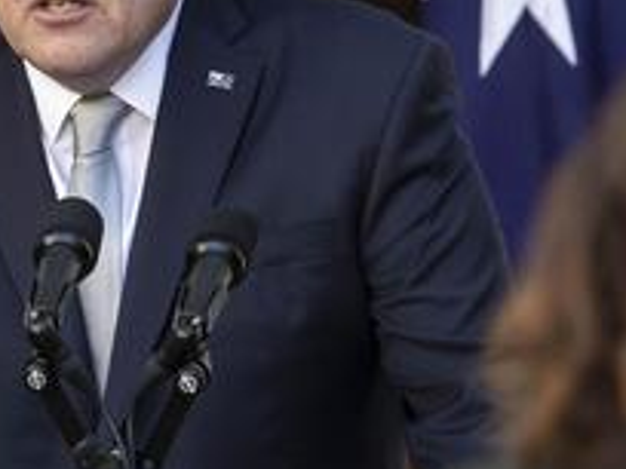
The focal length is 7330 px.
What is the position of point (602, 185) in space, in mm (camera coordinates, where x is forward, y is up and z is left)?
(3212, 21, -127)

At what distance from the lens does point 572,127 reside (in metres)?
10.3

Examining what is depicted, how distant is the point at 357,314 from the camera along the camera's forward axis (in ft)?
22.6

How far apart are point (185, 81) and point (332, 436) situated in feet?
1.27

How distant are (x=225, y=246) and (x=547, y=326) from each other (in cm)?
213

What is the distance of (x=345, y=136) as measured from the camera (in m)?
6.92

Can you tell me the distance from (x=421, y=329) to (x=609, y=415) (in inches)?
141

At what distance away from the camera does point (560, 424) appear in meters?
3.16

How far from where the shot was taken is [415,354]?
674 cm

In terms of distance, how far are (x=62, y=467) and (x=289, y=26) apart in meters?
0.61

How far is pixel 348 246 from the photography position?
688 centimetres

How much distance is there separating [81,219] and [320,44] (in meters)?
1.79

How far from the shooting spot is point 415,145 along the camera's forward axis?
22.6ft

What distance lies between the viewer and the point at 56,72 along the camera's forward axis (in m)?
6.91

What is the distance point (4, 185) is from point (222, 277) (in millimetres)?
1651

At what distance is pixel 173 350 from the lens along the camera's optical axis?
17.3ft

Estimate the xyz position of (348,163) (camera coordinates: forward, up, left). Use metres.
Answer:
(6.90, 0.07, -0.03)

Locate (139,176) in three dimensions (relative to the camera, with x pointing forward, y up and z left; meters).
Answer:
(7.03, 0.06, 0.17)
